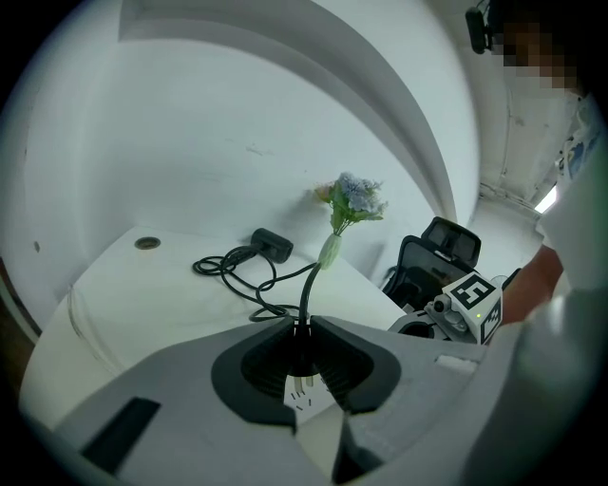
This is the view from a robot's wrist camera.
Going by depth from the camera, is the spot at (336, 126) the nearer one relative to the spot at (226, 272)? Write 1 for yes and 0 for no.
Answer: 0
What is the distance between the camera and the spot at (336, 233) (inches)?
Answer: 18.6 in
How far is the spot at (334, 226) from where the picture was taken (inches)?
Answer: 18.6 in
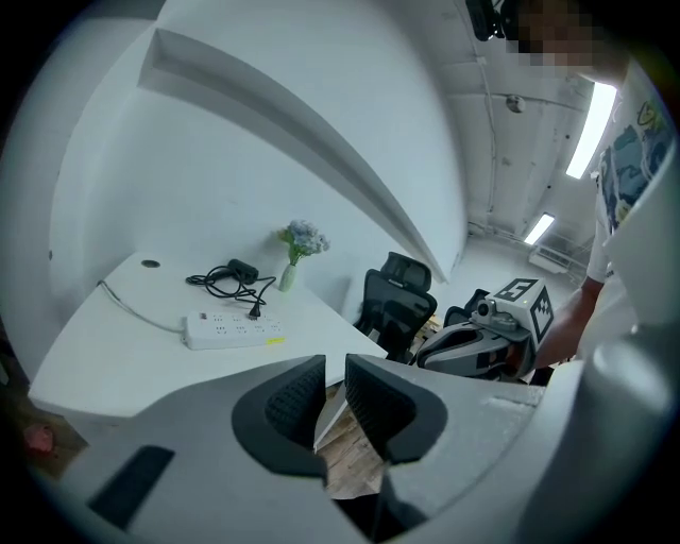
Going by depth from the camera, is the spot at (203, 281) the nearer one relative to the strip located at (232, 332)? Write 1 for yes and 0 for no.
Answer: 0
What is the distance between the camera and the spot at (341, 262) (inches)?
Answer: 44.0 in
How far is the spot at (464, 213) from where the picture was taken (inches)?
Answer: 118.4 in
